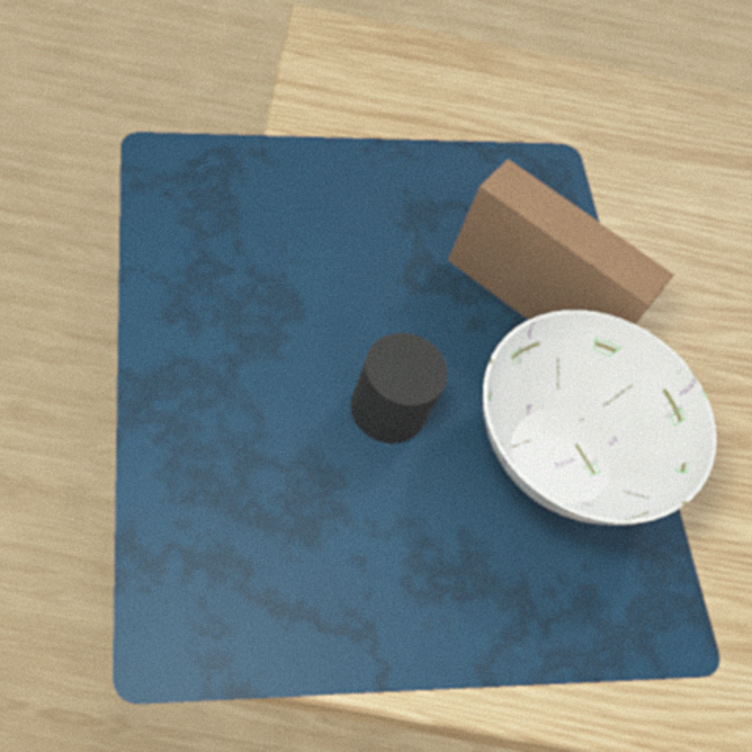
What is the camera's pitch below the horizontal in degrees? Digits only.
58
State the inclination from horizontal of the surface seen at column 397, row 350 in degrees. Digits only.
0
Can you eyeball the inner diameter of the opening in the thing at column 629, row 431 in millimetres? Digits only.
142
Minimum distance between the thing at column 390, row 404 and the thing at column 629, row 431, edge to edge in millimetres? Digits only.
23
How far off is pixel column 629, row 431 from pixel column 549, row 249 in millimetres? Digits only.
132
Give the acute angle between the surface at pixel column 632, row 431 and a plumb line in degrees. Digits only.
35
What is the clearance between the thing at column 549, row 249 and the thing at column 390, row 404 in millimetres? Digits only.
103
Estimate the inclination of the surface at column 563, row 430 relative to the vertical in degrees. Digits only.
90
